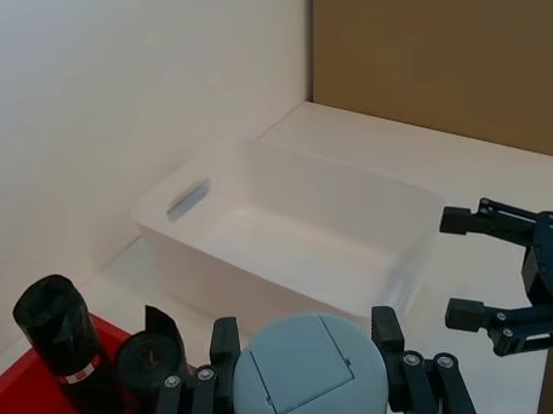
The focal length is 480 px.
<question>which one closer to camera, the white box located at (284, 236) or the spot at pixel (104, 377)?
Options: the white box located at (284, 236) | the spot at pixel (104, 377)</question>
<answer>the spot at pixel (104, 377)</answer>
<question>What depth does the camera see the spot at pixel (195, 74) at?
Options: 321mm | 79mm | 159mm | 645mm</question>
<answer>645mm</answer>
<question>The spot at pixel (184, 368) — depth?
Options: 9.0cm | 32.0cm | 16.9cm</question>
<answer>32.0cm</answer>
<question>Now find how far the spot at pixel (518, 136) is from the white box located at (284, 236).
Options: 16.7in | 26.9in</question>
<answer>16.7in</answer>
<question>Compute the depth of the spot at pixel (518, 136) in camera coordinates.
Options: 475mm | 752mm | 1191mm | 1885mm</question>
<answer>752mm</answer>
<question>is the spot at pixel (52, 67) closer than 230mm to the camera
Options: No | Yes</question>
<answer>No</answer>
